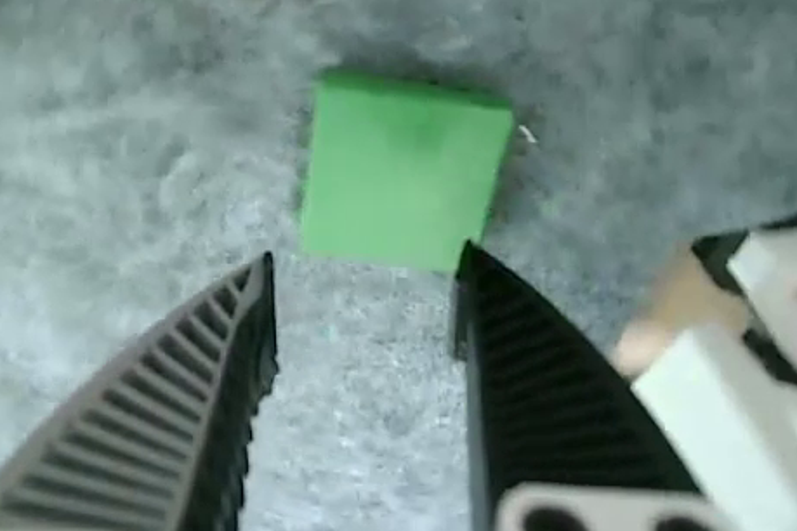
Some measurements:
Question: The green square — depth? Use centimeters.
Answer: about 14.9 cm

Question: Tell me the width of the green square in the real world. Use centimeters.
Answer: about 3.5 cm

